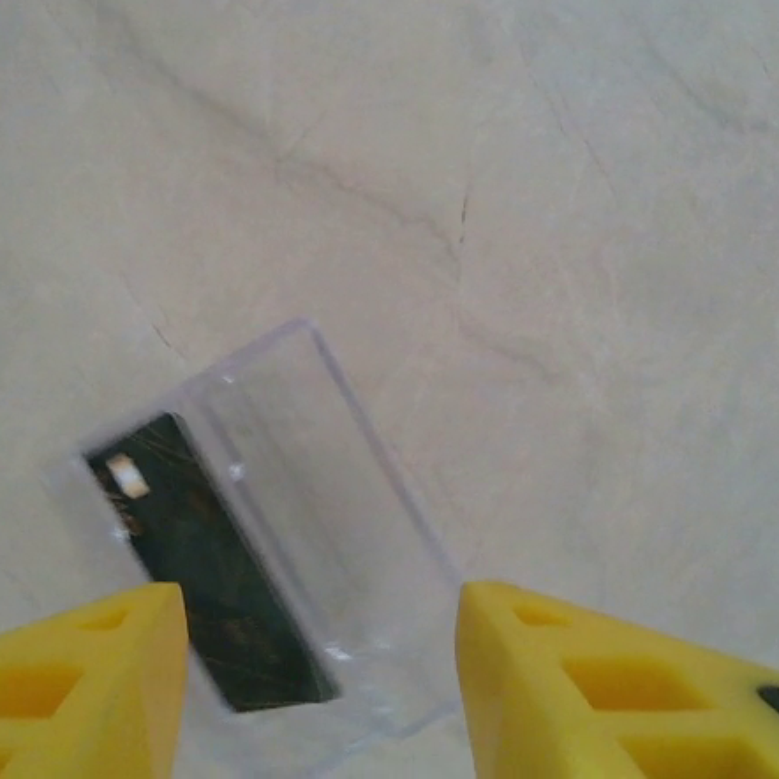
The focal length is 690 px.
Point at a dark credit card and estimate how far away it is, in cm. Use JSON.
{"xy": [217, 589], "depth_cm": 17.8}
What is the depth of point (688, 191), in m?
0.27
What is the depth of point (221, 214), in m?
0.23
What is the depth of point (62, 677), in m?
0.07
